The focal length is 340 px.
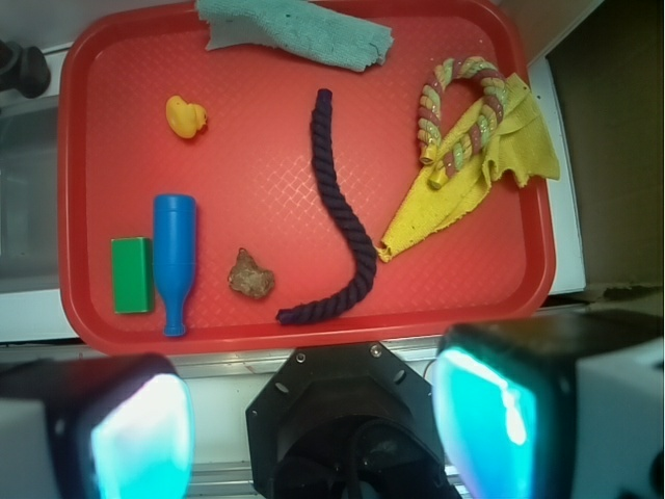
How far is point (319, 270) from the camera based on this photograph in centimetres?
27.8

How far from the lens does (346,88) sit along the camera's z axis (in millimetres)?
286

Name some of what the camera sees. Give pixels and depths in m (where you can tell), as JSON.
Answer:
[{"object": "blue bottle", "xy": [173, 260], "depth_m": 0.255}, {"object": "green block", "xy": [131, 273], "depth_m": 0.269}, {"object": "yellow duck", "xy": [187, 115], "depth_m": 0.263}, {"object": "dark blue rope", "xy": [343, 218]}, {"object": "red tray", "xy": [457, 282], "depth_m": 0.278}, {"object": "brown rock", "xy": [249, 276], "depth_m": 0.253}]

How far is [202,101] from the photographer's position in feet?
0.939

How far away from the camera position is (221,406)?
27.4 centimetres

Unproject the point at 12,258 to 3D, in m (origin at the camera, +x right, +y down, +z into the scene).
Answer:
(-0.283, 0.003, 0.297)

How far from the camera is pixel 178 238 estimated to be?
10.08 inches

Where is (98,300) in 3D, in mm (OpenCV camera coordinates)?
(-183, 39, 279)

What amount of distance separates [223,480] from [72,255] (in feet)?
0.732

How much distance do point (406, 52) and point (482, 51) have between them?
6.8cm

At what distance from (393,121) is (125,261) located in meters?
0.248

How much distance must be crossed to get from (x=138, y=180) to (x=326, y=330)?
0.655 ft

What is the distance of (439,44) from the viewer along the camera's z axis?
0.288 metres

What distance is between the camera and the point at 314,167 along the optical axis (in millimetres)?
280

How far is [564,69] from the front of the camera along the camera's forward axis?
10.90 inches
